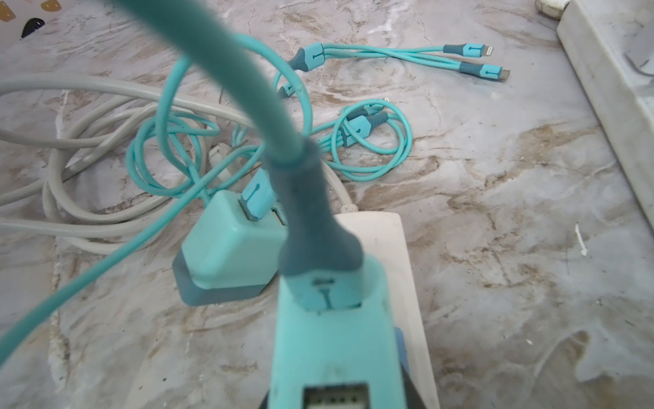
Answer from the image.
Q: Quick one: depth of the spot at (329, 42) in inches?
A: 11.0
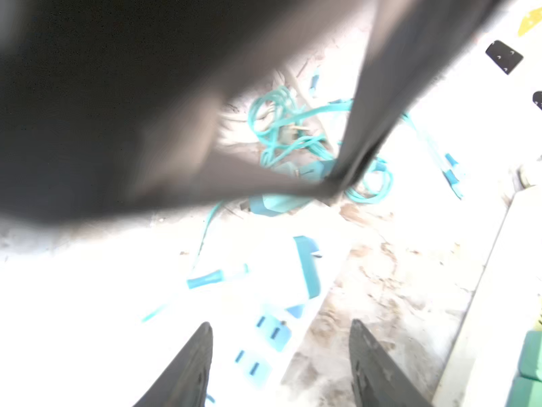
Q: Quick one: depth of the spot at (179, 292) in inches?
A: 7.2
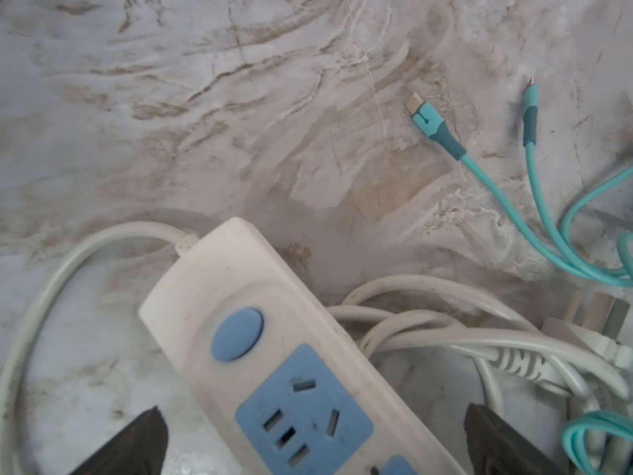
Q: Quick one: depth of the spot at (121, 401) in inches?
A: 5.2
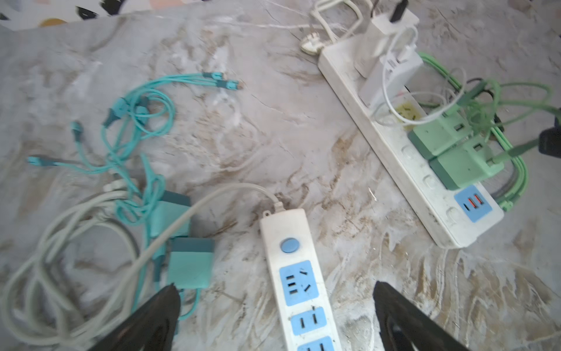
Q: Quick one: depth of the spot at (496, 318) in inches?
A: 8.8
